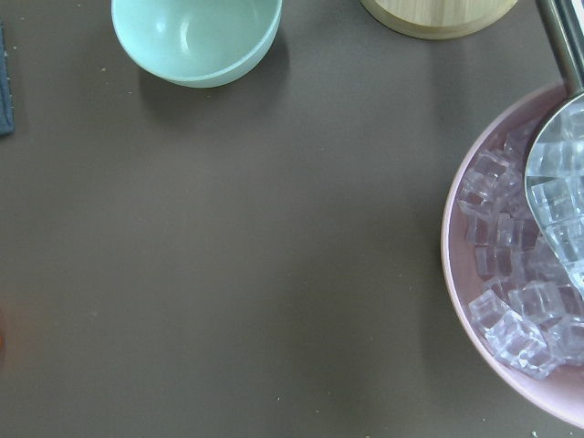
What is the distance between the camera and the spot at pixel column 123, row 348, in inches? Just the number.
14.0
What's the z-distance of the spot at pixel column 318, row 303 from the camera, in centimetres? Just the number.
33.9
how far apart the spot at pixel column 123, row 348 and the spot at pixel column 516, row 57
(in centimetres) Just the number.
40.2
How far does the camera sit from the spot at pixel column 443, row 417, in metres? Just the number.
0.317
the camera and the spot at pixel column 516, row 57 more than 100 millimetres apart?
Yes
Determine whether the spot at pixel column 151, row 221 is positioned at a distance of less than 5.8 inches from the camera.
No
